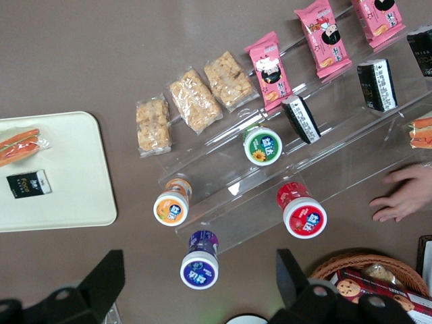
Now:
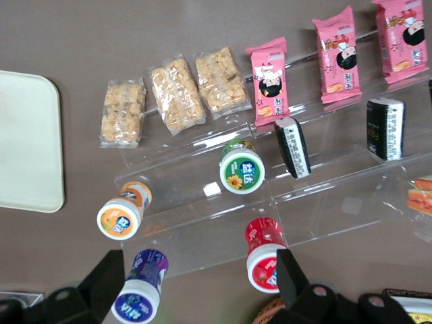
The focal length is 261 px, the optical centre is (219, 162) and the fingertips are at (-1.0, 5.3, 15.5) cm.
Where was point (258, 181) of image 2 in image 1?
[278, 151]
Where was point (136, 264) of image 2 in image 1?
[192, 243]
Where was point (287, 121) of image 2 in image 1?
[291, 98]
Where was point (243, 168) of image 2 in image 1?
[263, 142]
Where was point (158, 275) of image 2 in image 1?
[212, 247]
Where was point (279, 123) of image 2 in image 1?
[285, 102]
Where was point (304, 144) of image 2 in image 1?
[309, 113]
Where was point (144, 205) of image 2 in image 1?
[188, 195]
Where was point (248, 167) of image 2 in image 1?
[267, 141]
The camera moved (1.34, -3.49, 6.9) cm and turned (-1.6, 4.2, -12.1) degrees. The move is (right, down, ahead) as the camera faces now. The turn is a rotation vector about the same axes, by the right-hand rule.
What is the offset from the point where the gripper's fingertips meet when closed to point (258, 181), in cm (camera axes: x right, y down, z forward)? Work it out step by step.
Match in image 1: (278, 151)
Lens distortion: small
Corrected for the turn = (278, 151) rotated by (1.6, -4.2, 12.1) degrees = (260, 154)
Shift in y = 154 − 181 = -27 px
Pixels from centre = 154 − 162 = -8 px
Depth = (focal length × move down − pixels from centre × move ahead) / shift = (261 × (-3.49) − (-8) × 6.9) / (-27) = (-910.89 − (-55.2)) / (-27) = -855.69 / (-27) = 31.7 cm
Right of the camera = (x − centre x) × depth / focal length = (258 − 219) × 31.7 / 261 = 4.7 cm
Down from the camera = (y − centre y) × depth / focal length = (181 − 162) × 31.7 / 261 = 2.3 cm
From the fingertips = (right, down, depth) − fingertips = (4.7, 2.3, 31.7) − (-1.0, 5.3, 15.5) = (5.7, -3.0, 16.2) cm
Is that point where the fingertips would close? no
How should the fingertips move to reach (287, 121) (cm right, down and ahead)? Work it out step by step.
Match in image 1: (291, 98)
Lens distortion: small
Corrected for the turn = (291, 98) rotated by (1.6, -4.2, 12.1) degrees = (284, 106)
Shift in y = 106 − 121 = -15 px
Pixels from centre = 106 − 162 = -56 px
Depth = (focal length × move down − pixels from centre × move ahead) / shift = (261 × (-3.49) − (-56) × 6.9) / (-15) = (-910.89 − (-386.4)) / (-15) = -524.49 / (-15) = 35.0 cm
Right of the camera = (x − centre x) × depth / focal length = (287 − 219) × 35.0 / 261 = 9.1 cm
Down from the camera = (y − centre y) × depth / focal length = (121 − 162) × 35.0 / 261 = -5.5 cm
From the fingertips = (right, down, depth) − fingertips = (9.1, -5.5, 35.0) − (-1.0, 5.3, 15.5) = (10.1, -10.8, 19.5) cm
Is that point where the fingertips would close? no
